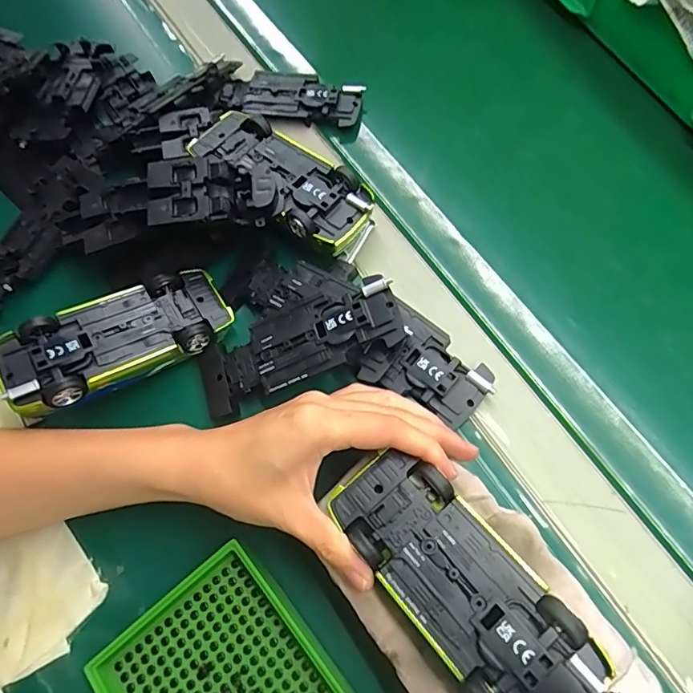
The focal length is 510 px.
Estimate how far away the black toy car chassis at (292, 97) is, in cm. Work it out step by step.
Endpoints: (224, 85), (362, 108)
Actual size ≈ 11.1 cm
Size in the image = √((362 − 224)² + (108 − 85)²) = 140 px
Depth = focal length × actual size / size in the image = 510 × 11.1 / 140 = 40.4 cm
